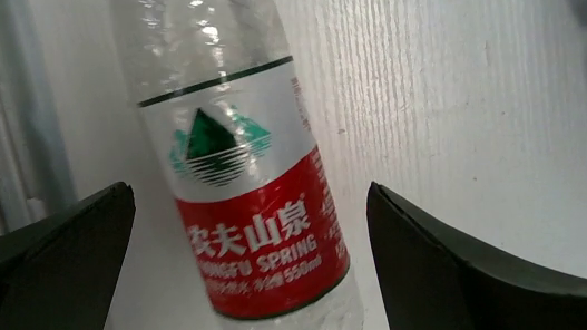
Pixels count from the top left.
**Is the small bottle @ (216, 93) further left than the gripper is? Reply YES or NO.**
YES

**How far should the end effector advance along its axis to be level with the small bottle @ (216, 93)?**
Still 0.9 inches.

